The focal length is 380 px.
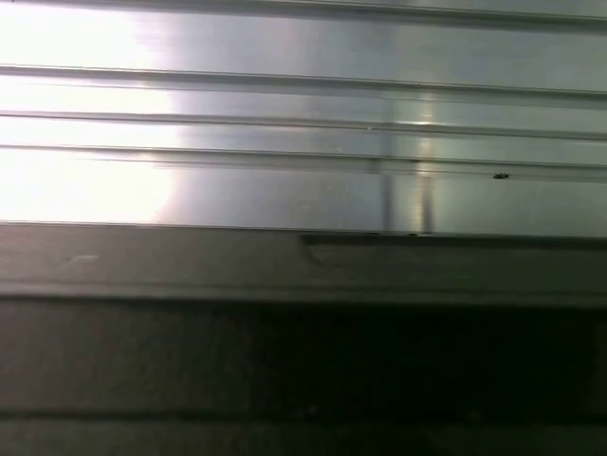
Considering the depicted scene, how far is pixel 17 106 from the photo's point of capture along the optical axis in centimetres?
19.7

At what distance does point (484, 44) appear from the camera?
20.2cm

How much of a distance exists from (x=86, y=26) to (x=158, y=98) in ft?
0.16

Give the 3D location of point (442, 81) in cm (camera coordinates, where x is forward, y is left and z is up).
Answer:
(20.3, -7.7, 8.2)

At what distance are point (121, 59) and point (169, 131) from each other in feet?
0.14

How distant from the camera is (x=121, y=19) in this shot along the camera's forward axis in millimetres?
193

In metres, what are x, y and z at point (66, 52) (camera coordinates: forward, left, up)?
(0.193, 0.122, 0.093)

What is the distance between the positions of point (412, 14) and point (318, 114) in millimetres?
71

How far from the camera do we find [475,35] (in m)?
0.20

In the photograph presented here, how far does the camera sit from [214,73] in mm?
198

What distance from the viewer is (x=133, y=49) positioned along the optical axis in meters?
0.19

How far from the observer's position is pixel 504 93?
8.36 inches

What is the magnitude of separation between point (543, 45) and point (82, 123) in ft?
0.84

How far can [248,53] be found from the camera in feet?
0.65

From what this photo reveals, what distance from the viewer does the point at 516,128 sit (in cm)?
21.7

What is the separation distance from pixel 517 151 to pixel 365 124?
3.67 inches

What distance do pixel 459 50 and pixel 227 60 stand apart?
0.12 meters

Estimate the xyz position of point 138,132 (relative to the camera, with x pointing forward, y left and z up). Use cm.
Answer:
(20.7, 9.0, 5.5)
